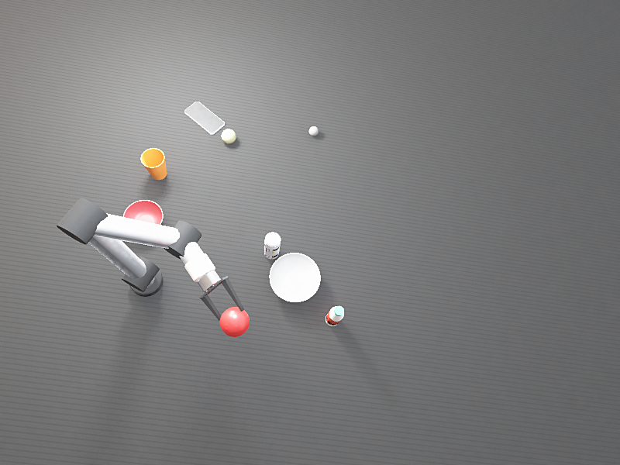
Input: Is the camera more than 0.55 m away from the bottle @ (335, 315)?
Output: yes
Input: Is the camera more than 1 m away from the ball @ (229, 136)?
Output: yes
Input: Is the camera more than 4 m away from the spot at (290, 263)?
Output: no
